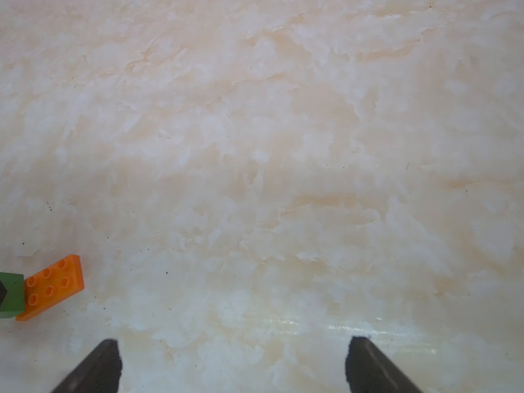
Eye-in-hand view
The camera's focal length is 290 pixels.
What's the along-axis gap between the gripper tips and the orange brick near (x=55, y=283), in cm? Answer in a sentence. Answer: The fingertips would come level with the orange brick near (x=55, y=283) after a forward move of 13.7cm.
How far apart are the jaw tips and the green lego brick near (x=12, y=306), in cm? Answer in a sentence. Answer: Right now, the green lego brick near (x=12, y=306) is 24.2cm from the gripper tips.
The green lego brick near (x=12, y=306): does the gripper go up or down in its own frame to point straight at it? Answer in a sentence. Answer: In the tool frame, the vertical direction toward the green lego brick near (x=12, y=306) is down.
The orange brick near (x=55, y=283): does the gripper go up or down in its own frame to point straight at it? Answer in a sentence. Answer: For pointing at the orange brick near (x=55, y=283), the required vertical shift in gripper coordinates is down.
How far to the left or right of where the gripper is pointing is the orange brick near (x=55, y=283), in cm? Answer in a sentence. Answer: Laterally, the orange brick near (x=55, y=283) lies away from the gripper tips by 16.0cm to the left.
